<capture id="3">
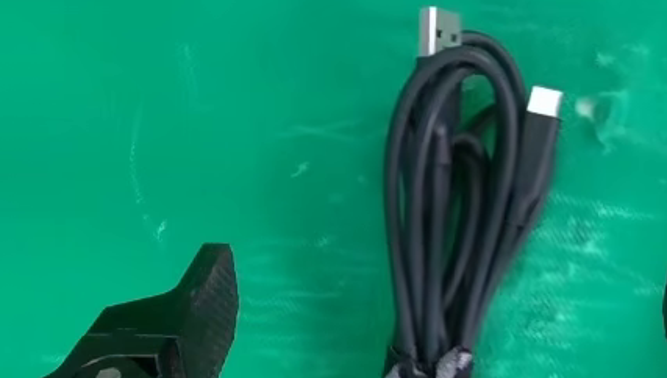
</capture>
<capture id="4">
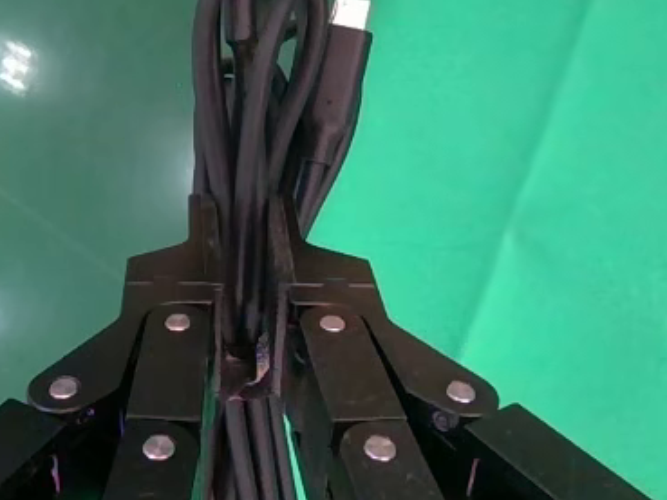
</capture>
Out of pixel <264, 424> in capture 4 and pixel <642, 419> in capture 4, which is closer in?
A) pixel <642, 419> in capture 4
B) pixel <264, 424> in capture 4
B
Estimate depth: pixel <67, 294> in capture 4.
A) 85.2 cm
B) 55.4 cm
B
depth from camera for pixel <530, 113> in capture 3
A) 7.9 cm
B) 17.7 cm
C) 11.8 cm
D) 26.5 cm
B
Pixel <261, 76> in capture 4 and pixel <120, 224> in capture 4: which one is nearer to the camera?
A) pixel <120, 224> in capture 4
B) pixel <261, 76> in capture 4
B
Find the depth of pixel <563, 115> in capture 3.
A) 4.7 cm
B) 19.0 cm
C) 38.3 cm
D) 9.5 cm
B
